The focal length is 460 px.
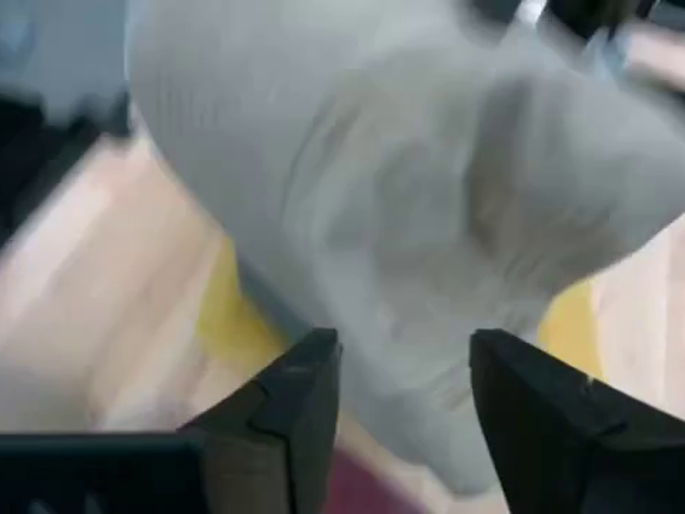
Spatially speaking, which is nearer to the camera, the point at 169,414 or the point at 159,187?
the point at 169,414

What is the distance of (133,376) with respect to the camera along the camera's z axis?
31.5cm

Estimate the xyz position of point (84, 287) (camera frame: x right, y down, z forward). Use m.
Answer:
(-0.187, 0.022, 0.341)

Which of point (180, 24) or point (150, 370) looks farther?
point (150, 370)

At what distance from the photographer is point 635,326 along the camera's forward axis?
0.362 meters

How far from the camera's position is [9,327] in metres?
0.324

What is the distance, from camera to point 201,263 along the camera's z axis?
0.357m

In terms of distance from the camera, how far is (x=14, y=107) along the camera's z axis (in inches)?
16.30

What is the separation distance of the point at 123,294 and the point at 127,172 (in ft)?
0.366

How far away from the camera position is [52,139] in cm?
39.8

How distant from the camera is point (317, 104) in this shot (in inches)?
5.98

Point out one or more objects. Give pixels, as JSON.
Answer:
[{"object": "beige hat", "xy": [387, 187]}]

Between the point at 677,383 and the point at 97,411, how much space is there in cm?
42.0

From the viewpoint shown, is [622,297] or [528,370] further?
[622,297]

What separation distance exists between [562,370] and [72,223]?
0.382 meters

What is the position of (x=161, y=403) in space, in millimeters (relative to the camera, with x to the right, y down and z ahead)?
(-119, 97, 309)

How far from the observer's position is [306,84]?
5.99 inches
